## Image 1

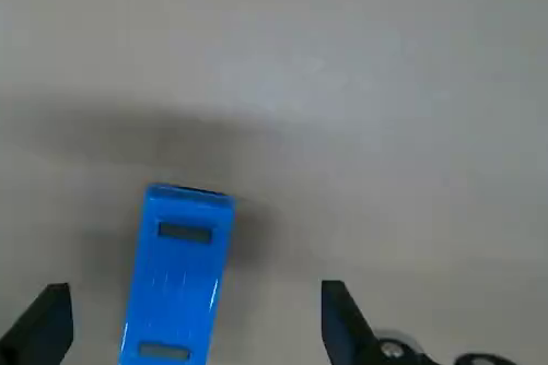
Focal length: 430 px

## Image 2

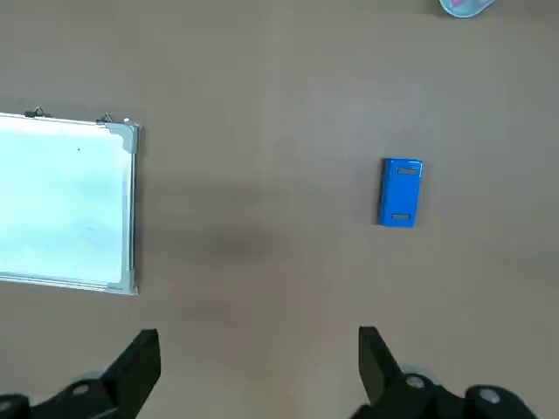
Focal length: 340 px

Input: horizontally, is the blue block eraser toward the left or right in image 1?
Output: left
